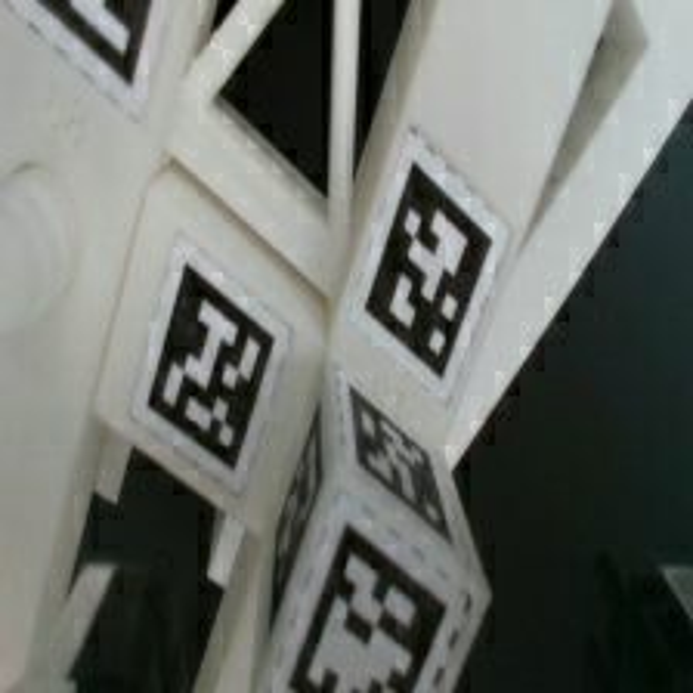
(1) Estimate depth: point column 97, row 440. [metres]
Solution: 0.12 m
(2) Can you estimate how far point column 258, row 267 is from point column 57, row 363? [metres]
Solution: 0.04 m
(3) Say whether point column 530, row 323 is located less than 0.4 m from the camera that shot this.
Solution: yep
(4) Tell me how far into the scene point column 258, row 267 sits, measured from the camera. [metres]
Solution: 0.10 m
(5) What's the camera's distance to point column 57, row 363? [metres]
Solution: 0.10 m
(6) Estimate how far from the lens point column 218, row 570 is. [metres]
Solution: 0.19 m
(7) Please report the distance between the lens and point column 190, row 211. [metres]
Solution: 0.10 m
